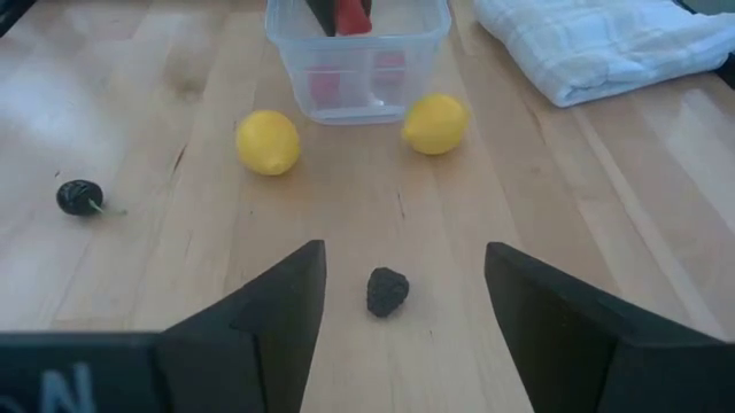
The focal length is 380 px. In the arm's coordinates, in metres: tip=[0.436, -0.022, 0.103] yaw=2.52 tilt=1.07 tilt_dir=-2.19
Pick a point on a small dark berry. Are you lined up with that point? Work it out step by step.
Small dark berry: at (80, 193)
Where the gripper would land, going straight down: (389, 381)
Offset right in the picture: about -0.200 m
Offset up in the picture: about 0.107 m
Picture right, in the arm's axes = (cos(yaw), sin(yaw)) = (cos(2.52), sin(2.52)) = (-0.813, 0.582)
Picture up, in the arm's axes = (-sin(yaw), cos(yaw)) = (-0.582, -0.813)
Move = offset right * picture right + offset up * picture up = -0.200 * (-0.813, 0.582) + 0.107 * (-0.582, -0.813) = (0.100, -0.203) m
Goal = tip + move = (0.436, -0.022) + (0.100, -0.203) = (0.536, -0.225) m
Length of the move = sqrt(0.100^2 + (-0.203)^2) = 0.226 m
Lined up (within 0.02 m)? 0.226 >= 0.02, so no
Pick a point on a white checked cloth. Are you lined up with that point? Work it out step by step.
White checked cloth: at (593, 47)
Where the gripper would land, going straight down: (389, 381)
Offset right in the picture: about 0.176 m
Offset up in the picture: about 0.249 m
Picture right, in the arm's axes = (cos(yaw), sin(yaw)) = (cos(2.52), sin(2.52)) = (-0.813, 0.582)
Picture up, in the arm's axes = (-sin(yaw), cos(yaw)) = (-0.582, -0.813)
Move = offset right * picture right + offset up * picture up = 0.176 * (-0.813, 0.582) + 0.249 * (-0.582, -0.813) = (-0.288, -0.100) m
Goal = tip + move = (0.436, -0.022) + (-0.288, -0.100) = (0.148, -0.122) m
Length of the move = sqrt((-0.288)^2 + (-0.100)^2) = 0.305 m
Lined up (within 0.02 m)? 0.305 >= 0.02, so no
